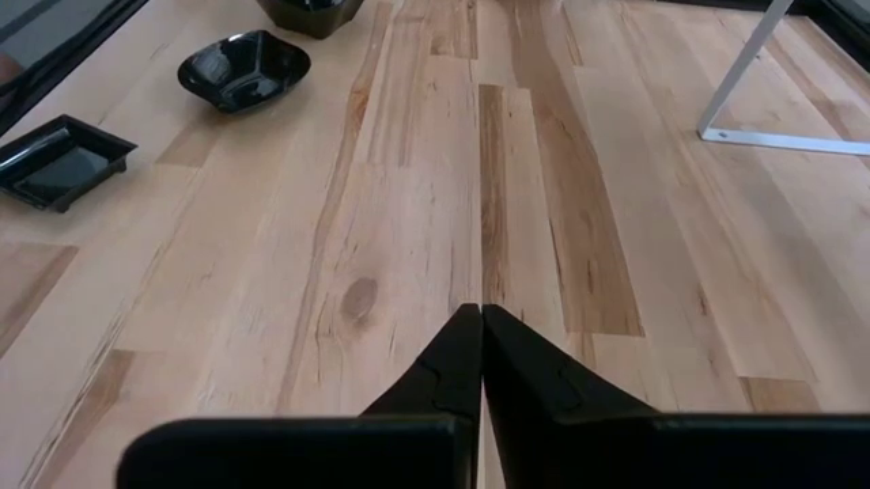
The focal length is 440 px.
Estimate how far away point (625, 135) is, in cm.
34.9
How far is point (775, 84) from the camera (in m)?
0.42
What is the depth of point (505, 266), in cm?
25.7
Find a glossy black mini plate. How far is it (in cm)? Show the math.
Pixel: (242, 72)
Opposite edges: (193, 93), (297, 47)
Span in pixels = √((297 - 193)² + (93 - 47)²) = 114 px
True span ≈ 8.5 cm
Depth = focal length · true span / span in pixels = 440 · 8.5 / 114 = 32.8 cm
